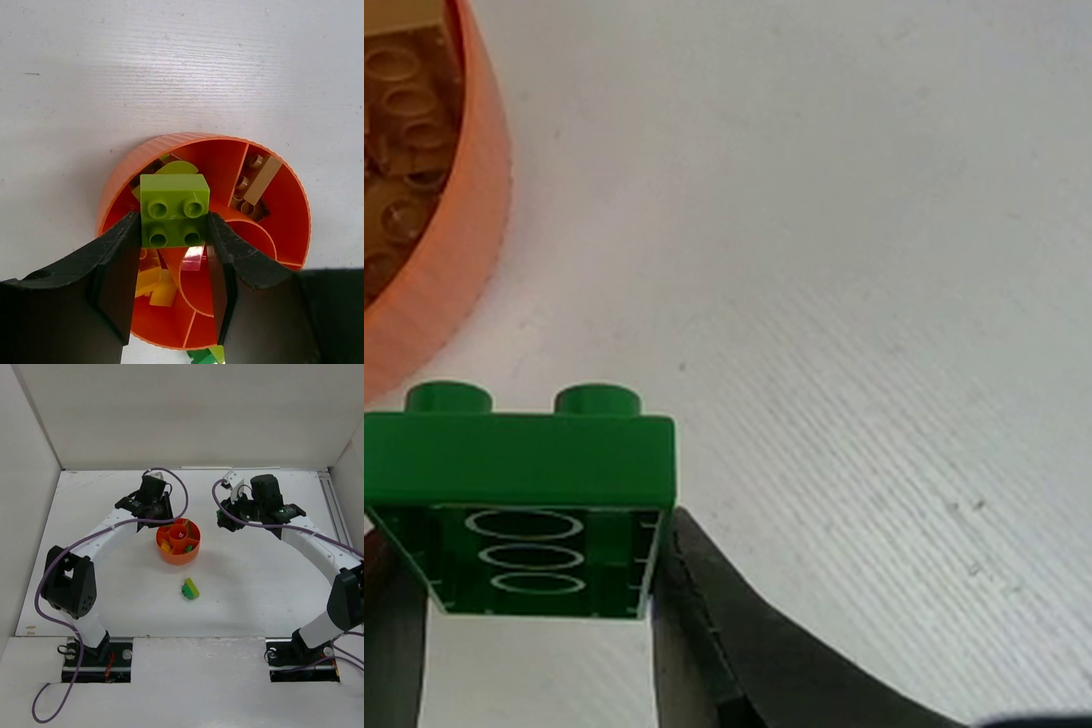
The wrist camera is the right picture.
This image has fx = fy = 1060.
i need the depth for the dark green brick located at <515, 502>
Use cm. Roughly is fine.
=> Looks like 10 cm.
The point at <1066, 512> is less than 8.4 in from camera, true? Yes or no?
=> No.
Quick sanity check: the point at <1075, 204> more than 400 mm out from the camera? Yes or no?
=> No.
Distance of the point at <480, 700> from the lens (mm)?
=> That's 303 mm.
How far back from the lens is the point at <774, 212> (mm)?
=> Somewhere near 325 mm.
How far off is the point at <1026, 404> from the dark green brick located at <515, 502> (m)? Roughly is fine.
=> Roughly 0.24 m in a straight line.
